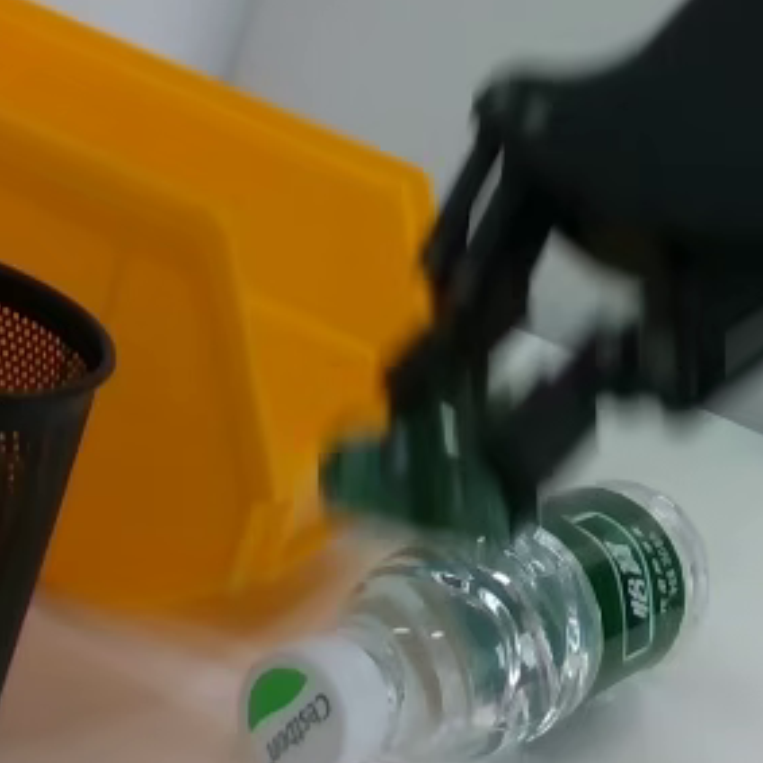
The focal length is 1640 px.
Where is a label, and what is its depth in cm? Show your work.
Location: (634, 567)
Edge pixels: (595, 489), (650, 664)
Apparent span = sqrt((650 - 595)^2 + (664 - 489)^2) = 183 px
Real span ≈ 5.2 cm
Depth = focal length * real span / apparent span = 1640 * 5.2 / 183 = 46.6 cm
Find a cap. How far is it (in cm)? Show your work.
Location: (316, 702)
Edge pixels: (249, 736), (387, 681)
Apparent span = sqrt((387 - 249)^2 + (736 - 681)^2) = 149 px
Real span ≈ 3.3 cm
Depth = focal length * real span / apparent span = 1640 * 3.3 / 149 = 36.3 cm
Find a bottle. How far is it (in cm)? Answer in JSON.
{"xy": [465, 648], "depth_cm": 39.7}
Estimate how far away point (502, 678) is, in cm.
40.3
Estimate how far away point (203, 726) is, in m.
0.408
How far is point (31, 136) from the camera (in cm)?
40.5
